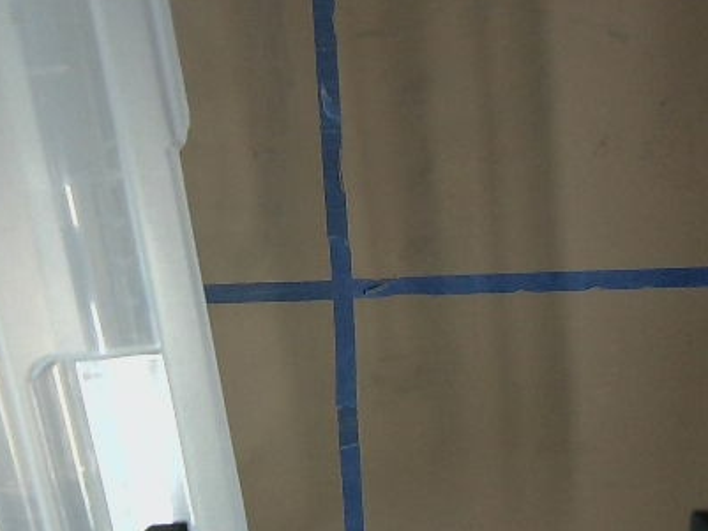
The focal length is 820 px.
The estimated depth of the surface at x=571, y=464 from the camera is 41.7 centimeters.
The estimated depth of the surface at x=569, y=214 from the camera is 38.0 centimeters.
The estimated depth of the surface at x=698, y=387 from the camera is 40.1 centimeters.
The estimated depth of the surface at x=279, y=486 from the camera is 43.0 centimeters.
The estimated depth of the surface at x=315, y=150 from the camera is 37.8 centimeters.
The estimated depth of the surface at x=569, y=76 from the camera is 36.1 centimeters.
